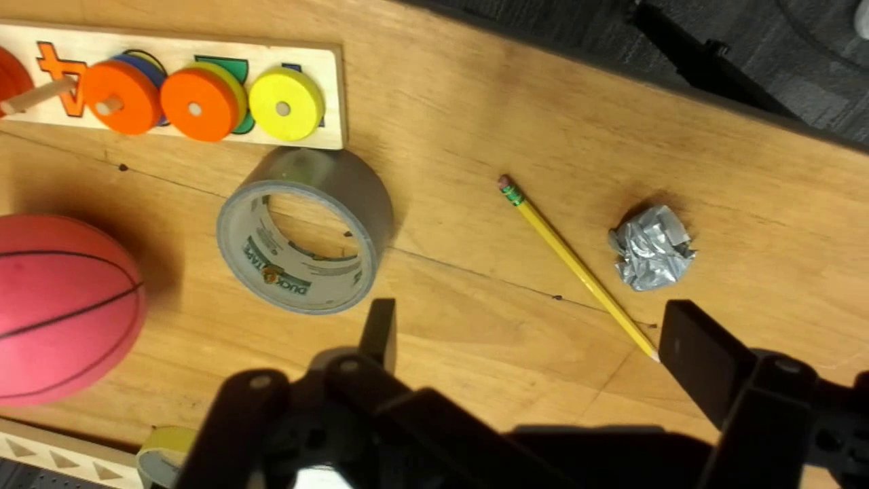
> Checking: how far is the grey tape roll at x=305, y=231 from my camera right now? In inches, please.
It's roughly 12.8 in from the lens.
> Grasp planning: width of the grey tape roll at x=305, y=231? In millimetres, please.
Looks like 87 mm.
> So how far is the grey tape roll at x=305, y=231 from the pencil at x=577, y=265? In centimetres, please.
Straight line: 17.4 cm.
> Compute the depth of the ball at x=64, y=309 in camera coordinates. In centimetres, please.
About 27.0 cm from the camera.
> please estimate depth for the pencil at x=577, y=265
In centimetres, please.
Depth: 30.6 cm.
